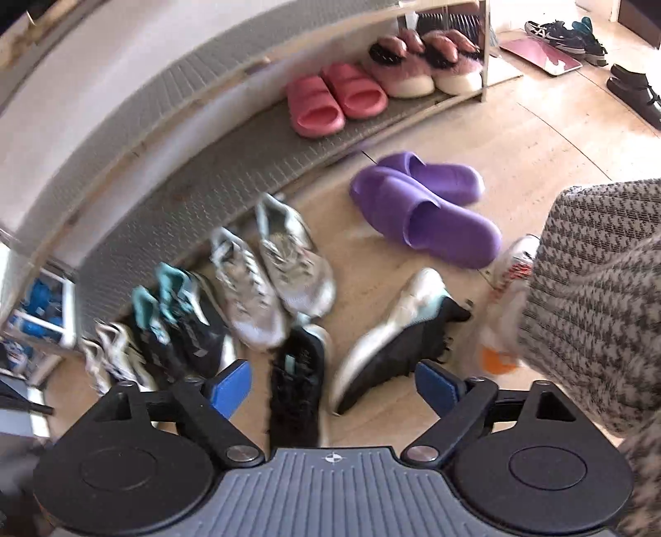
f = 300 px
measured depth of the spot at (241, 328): 19.4 in
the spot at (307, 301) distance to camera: 18.6 in
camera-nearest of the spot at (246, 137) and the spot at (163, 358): the spot at (163, 358)
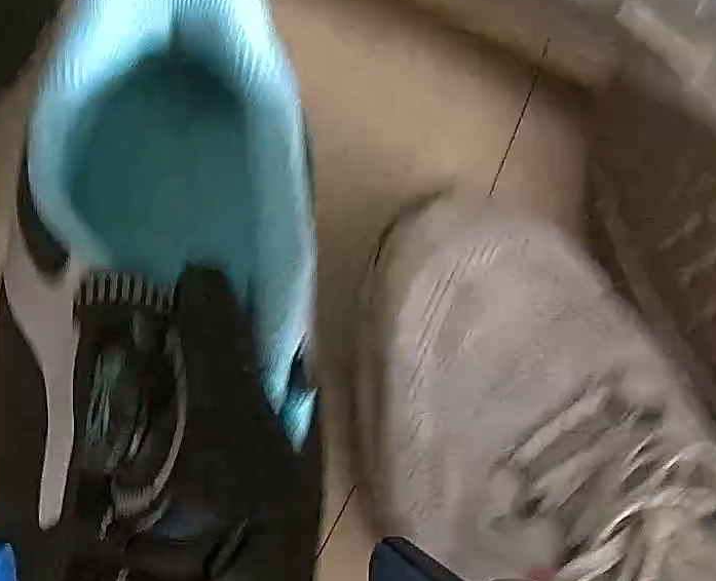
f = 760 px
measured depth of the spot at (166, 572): 5.0 in
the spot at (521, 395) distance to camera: 7.3 in
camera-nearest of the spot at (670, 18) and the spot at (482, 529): the spot at (482, 529)
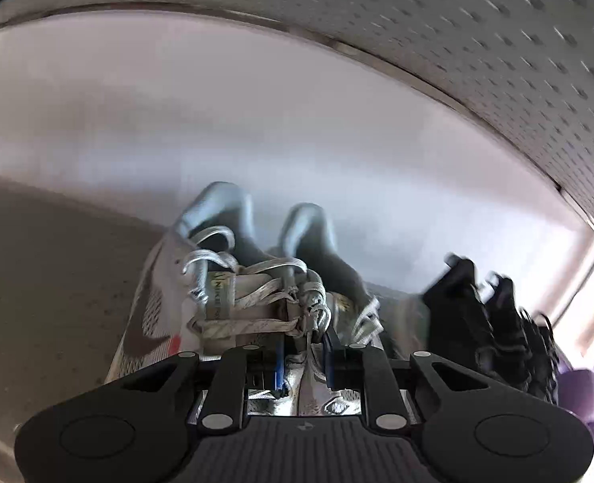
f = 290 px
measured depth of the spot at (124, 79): 9.7 in
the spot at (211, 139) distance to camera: 11.3 in
